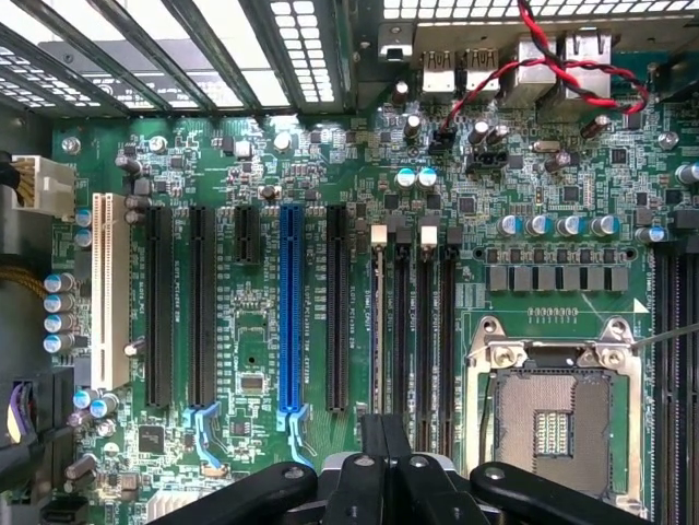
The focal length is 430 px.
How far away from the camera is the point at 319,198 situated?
196mm

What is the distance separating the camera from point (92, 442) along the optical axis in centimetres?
20.0

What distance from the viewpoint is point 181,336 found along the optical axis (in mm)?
198

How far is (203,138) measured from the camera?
199mm

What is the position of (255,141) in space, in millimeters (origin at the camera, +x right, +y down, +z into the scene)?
(-43, -58, 198)

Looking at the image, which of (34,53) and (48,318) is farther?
(48,318)

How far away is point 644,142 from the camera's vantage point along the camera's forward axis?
7.43 inches

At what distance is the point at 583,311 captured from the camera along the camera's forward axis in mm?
189

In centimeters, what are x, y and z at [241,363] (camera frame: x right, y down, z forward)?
(-4.9, 4.4, 19.7)

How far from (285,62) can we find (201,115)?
68 millimetres

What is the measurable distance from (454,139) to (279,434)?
0.15 meters

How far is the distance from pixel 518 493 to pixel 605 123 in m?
0.16

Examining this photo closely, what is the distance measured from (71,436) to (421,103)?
0.22 meters

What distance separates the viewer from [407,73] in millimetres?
190

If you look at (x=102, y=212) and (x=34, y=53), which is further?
(x=102, y=212)

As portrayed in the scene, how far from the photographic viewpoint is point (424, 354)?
7.53 inches

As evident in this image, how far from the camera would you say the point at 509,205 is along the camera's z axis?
19.2 cm

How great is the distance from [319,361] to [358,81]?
0.419ft

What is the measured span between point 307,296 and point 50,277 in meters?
0.12

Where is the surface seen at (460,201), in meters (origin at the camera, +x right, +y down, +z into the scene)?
(0.050, -0.029, 0.192)

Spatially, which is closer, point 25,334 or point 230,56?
point 230,56
